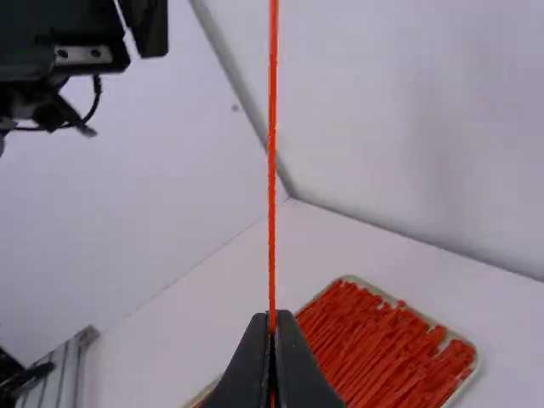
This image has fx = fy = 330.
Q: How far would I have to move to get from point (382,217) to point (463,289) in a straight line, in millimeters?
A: 248 millimeters.
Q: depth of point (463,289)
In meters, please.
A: 0.477 meters.
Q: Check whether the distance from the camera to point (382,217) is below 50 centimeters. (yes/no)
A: No.
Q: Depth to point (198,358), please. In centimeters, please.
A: 60.0 centimeters.
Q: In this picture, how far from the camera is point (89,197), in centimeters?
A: 75.8 centimeters.
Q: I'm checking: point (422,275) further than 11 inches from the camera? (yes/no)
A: Yes.
